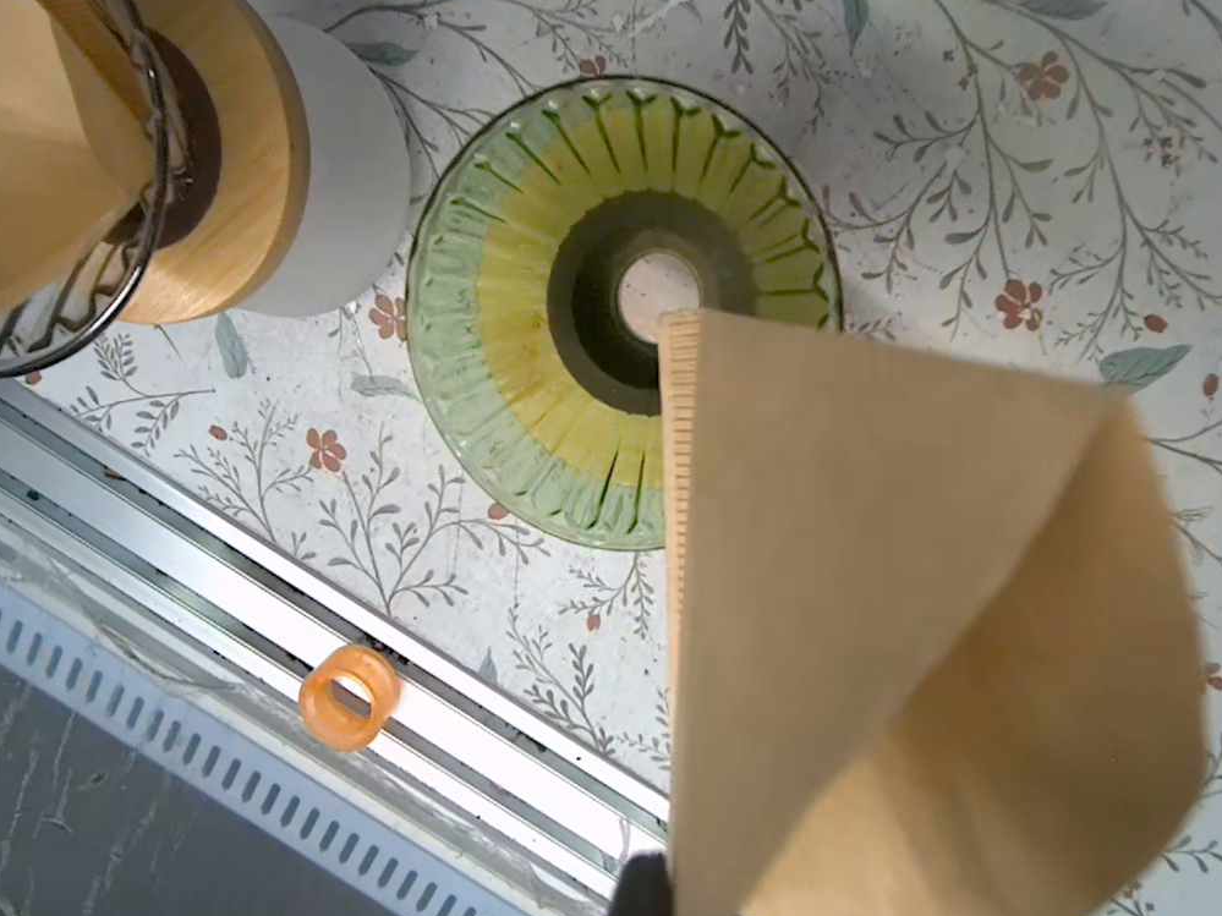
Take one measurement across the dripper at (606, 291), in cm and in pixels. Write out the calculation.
Real size: about 11.2 cm
Edge pixels: (462, 465), (749, 120)
Size in pixels = sqrt((749 - 462)^2 + (465 - 120)^2) = 449 px
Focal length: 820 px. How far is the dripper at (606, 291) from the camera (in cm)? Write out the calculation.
Depth = focal length * real size / size in pixels = 820 * 11.2 / 449 = 20.5 cm
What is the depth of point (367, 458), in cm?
35.7
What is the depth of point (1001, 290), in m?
0.313
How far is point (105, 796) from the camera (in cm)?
40.8
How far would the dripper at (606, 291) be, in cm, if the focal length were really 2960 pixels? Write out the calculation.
Depth = focal length * real size / size in pixels = 2960 * 11.2 / 449 = 73.8 cm
